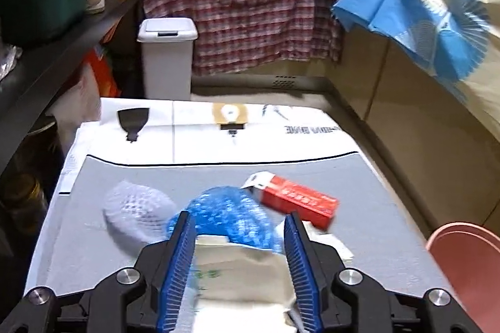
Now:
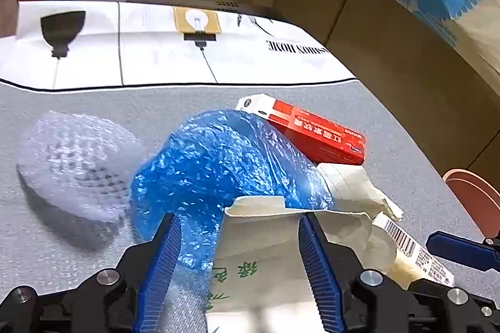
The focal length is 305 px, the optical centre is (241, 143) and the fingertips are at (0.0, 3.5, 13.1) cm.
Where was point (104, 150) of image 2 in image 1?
[151, 206]
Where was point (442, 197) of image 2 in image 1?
[405, 247]
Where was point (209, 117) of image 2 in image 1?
[216, 190]
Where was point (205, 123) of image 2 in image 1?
[212, 194]
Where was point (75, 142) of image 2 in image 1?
[136, 201]
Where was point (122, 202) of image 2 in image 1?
[162, 235]
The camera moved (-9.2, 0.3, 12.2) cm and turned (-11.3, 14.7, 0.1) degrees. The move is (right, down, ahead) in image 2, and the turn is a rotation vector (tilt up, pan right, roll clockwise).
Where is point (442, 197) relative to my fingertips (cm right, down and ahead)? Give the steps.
Same point in image 1: (405, 247)
Lens distortion: large, but it mostly cancels out here
Without the rotation = (405, 247) rotated by (11.3, -14.7, -0.1) degrees = (310, 177)
Shift in x = 310 − 442 = -132 px
Pixels from centre = 310 − 241 = 69 px
Depth = (focal length × move right − pixels from centre × move ahead) / shift = (305 × (-9.2) − 69 × 12.2) / (-132) = (-2806 − 841.8) / (-132) = -3647.8 / (-132) = 27.6 cm
Right of the camera ≈ 21.9 cm
Down from the camera ≈ 5.9 cm
Offset = (right, down, depth) − fingertips = (21.9, 5.9, 27.6) − (0.0, 3.5, 13.1) = (21.9, 2.4, 14.5) cm
Between the fingers? no
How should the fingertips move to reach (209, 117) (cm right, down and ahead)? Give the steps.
Same point in image 1: (216, 190)
Lens distortion: small
Without the rotation = (216, 190) rotated by (11.3, -14.7, -0.1) degrees = (134, 130)
Shift in x = 134 − 209 = -75 px
Pixels from centre = 134 − 241 = -107 px
Depth = (focal length × move right − pixels from centre × move ahead) / shift = (305 × (-9.2) − (-107) × 12.2) / (-75) = (-2806 − (-1305.4)) / (-75) = -1500.6 / (-75) = 20.0 cm
Right of the camera = (x − centre x) × depth / focal length = (209 − 241) × 20.0 / 305 = -2.1 cm
Down from the camera = (y − centre y) × depth / focal length = (117 − 143) × 20.0 / 305 = -1.7 cm
Offset = (right, down, depth) − fingertips = (-2.1, -1.7, 20.0) − (0.0, 3.5, 13.1) = (-2.1, -5.2, 6.9) cm
Between the fingers? no
